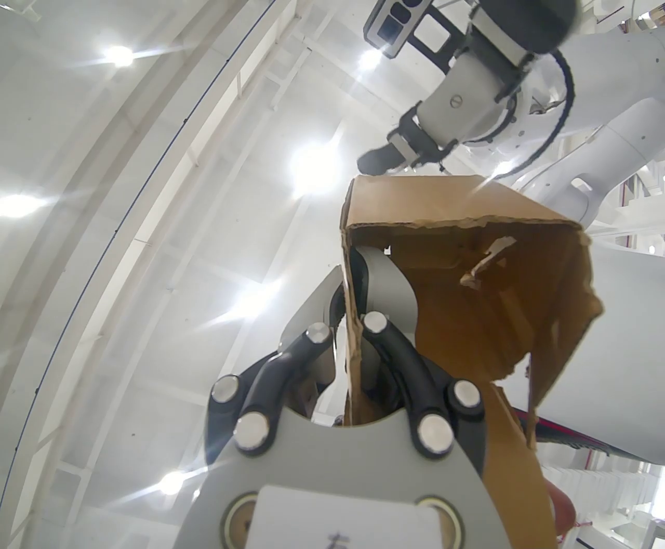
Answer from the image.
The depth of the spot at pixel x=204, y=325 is 12.8 feet.
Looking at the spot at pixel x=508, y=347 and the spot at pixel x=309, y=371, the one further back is the spot at pixel x=508, y=347.
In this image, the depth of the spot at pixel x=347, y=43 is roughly 12.4 feet.
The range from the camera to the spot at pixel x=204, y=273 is 12.6 feet.
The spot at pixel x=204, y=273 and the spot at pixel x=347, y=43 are 13.9 feet apart.
